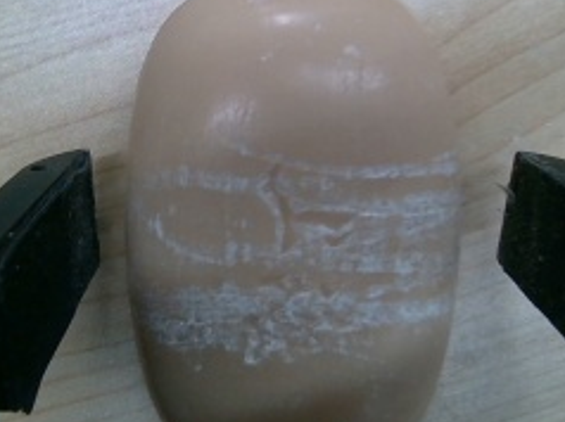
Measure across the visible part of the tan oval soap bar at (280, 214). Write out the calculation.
Physical size ≈ 5.2 cm
Edge pixels: (129, 214), (459, 214)
Size in the image = 459 − 129 = 330 px
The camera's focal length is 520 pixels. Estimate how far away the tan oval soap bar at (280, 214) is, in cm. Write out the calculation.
Depth = focal length × physical size / size in the image = 520 × 5.2 / 330 = 8.2 cm
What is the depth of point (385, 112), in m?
0.076
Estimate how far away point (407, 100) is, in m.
0.077
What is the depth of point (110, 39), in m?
0.101
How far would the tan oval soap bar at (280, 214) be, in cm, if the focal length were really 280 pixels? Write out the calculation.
Depth = focal length × physical size / size in the image = 280 × 5.2 / 330 = 4.4 cm
